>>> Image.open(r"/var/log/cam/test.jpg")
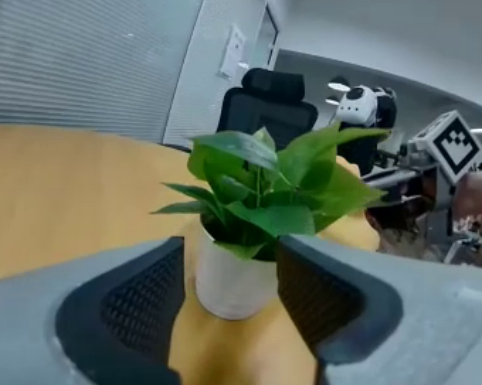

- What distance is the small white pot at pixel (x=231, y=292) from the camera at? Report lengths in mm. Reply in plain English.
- From the viewpoint of this photo, the small white pot at pixel (x=231, y=292) is 198 millimeters away.
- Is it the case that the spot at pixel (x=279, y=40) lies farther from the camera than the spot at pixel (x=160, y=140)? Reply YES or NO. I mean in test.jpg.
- YES
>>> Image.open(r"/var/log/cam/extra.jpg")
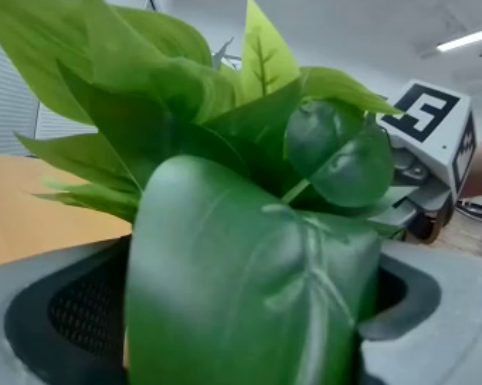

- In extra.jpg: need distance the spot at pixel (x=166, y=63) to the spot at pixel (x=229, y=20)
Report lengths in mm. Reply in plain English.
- Straight-line distance, the spot at pixel (x=166, y=63) to the spot at pixel (x=229, y=20): 3579 millimeters.
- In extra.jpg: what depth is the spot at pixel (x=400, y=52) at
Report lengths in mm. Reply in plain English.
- The z-distance from the camera to the spot at pixel (x=400, y=52) is 2633 millimeters.
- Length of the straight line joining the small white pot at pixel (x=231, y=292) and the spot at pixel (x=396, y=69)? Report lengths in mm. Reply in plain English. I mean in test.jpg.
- The direct distance between the small white pot at pixel (x=231, y=292) and the spot at pixel (x=396, y=69) works out to 3658 millimeters.
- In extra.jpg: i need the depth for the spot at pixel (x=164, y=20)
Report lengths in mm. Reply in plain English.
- Along the camera's viewing axis, the spot at pixel (x=164, y=20) is 90 millimeters out.
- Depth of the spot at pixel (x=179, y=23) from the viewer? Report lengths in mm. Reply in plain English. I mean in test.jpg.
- The estimated depth of the spot at pixel (x=179, y=23) from the camera is 1002 millimeters.
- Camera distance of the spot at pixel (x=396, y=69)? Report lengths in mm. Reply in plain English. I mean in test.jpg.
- The spot at pixel (x=396, y=69) appears at a camera distance of 2395 millimeters.
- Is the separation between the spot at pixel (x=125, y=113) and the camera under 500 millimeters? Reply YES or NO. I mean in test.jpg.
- NO
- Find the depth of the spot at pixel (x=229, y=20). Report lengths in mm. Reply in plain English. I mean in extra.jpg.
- In camera coordinates, the spot at pixel (x=229, y=20) has a depth of 2592 millimeters.
